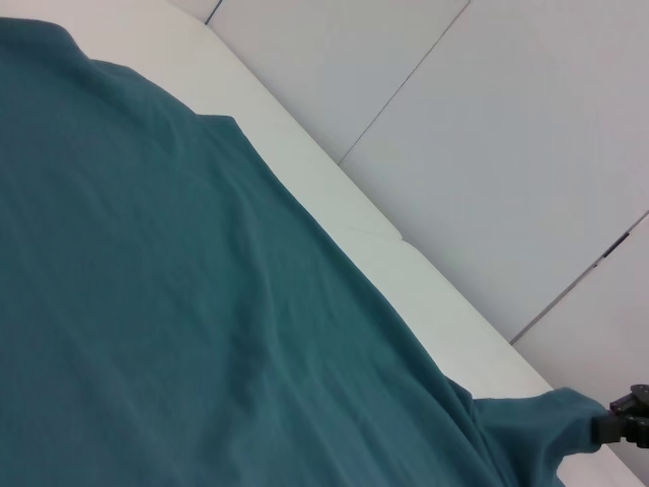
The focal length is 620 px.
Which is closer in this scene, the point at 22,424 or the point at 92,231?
the point at 22,424

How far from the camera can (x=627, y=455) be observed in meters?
0.776

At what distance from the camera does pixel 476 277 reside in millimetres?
889

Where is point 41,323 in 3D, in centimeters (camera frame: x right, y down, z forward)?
(-12.6, 3.4, 28.4)

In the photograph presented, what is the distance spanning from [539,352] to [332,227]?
0.353 metres

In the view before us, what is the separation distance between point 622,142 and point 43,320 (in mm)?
746

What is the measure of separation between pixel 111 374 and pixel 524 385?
55.8 cm

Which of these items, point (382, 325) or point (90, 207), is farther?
point (382, 325)

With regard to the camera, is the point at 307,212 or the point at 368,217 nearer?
the point at 307,212

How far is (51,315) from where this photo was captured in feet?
0.959

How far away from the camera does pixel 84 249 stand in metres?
0.350

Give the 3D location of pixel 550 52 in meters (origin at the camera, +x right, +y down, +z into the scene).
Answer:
(0.317, -0.267, 0.851)

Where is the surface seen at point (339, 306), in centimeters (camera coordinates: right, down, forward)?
(1.8, 5.1, 52.8)

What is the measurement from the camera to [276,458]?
31.5 cm

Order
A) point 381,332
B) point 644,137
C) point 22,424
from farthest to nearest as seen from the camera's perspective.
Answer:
point 644,137
point 381,332
point 22,424

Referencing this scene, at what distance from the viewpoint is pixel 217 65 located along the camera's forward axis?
961 mm

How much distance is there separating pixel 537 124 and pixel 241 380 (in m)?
0.661

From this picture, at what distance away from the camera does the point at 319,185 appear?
814mm

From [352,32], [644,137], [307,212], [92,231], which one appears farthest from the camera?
[352,32]

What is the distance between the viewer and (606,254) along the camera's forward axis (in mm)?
803

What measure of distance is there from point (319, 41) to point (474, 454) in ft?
2.586

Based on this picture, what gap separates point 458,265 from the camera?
90.2 cm

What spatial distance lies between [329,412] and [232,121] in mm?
412
